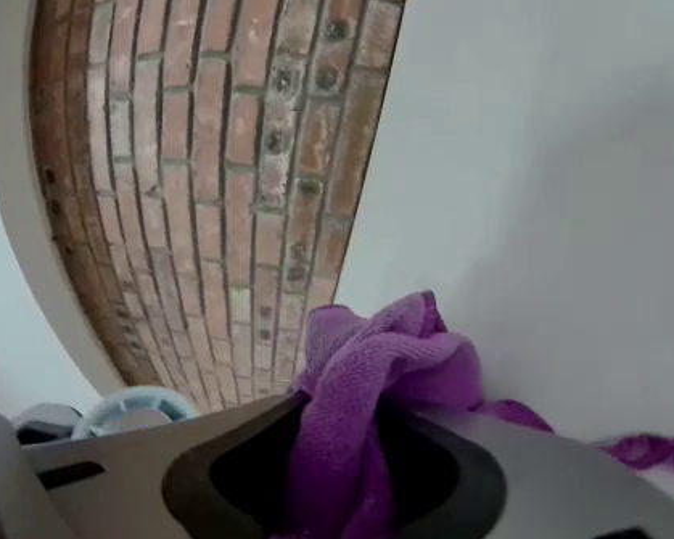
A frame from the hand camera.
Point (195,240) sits 43.4 centimeters from the camera.
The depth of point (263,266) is 47.5 centimeters.
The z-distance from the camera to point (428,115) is 20.5 centimeters.
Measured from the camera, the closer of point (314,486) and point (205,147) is point (314,486).
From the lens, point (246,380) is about 69.4 centimeters away.
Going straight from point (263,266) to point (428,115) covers 38.8 centimeters.
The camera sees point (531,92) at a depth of 9.4 centimeters.
